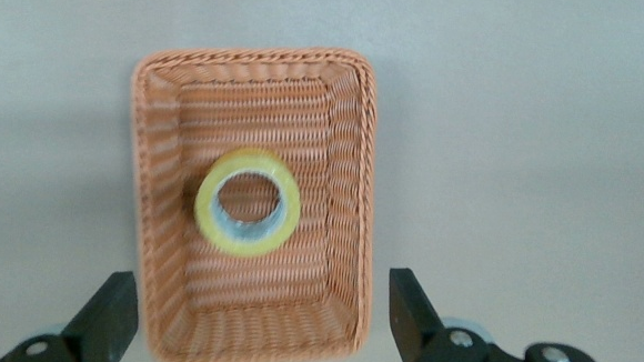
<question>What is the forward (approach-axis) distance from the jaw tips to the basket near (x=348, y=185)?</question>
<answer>30.2 centimeters</answer>
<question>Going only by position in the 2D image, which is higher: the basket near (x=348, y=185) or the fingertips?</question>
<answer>the basket near (x=348, y=185)</answer>
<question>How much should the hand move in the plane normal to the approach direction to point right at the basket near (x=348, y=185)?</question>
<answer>7.6 centimeters to the right and 4.7 centimeters down</answer>
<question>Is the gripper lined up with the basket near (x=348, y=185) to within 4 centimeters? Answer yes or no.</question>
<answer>no</answer>
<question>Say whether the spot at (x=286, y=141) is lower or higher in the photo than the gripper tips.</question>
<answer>higher</answer>
